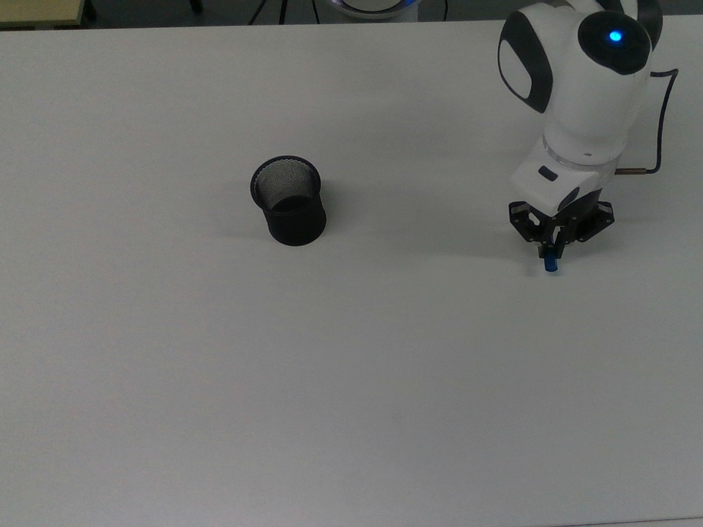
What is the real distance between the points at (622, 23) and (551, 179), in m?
0.168
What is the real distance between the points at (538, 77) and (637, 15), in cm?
13.1
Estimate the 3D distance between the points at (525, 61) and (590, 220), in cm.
26.1
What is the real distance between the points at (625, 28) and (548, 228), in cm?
28.3
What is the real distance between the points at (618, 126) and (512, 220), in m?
0.214
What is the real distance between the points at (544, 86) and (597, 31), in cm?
7.7
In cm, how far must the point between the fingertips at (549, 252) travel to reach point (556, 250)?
1.3
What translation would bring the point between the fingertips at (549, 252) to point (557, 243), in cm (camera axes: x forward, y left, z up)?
-1.6, -0.8, 1.2
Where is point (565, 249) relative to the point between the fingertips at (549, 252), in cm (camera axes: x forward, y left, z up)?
-1.9, -1.8, 0.4
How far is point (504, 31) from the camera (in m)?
0.683
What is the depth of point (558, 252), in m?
0.886
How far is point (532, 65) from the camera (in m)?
0.653
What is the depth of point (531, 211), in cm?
80.9
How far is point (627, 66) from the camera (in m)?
0.591
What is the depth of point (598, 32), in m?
0.597
